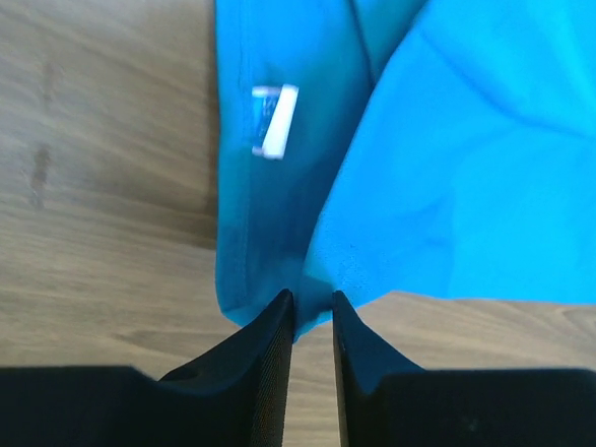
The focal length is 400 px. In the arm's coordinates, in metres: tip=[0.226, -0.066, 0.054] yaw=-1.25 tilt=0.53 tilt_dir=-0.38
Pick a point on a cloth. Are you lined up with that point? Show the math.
Cloth: at (465, 160)
Where the gripper would land: (296, 275)
Gap right in the image ≈ 0.095 m
Gap up in the image ≈ 0.034 m
Image right, in the arm's axes = (cos(yaw), sin(yaw)) = (cos(-1.25), sin(-1.25)) = (0.315, -0.949)
Image up, in the arm's axes = (-sin(yaw), cos(yaw)) = (0.949, 0.315)
Move = gap right · image right + gap up · image up = 0.095 · (0.315, -0.949) + 0.034 · (0.949, 0.315) = (0.062, -0.079) m
Target = tip + move = (0.226, -0.066) + (0.062, -0.079) = (0.288, -0.145) m
Distance to move = √(0.062² + (-0.079)²) = 0.100 m
Lined up (within 0.02 m)? 0.100 ≥ 0.02, so no
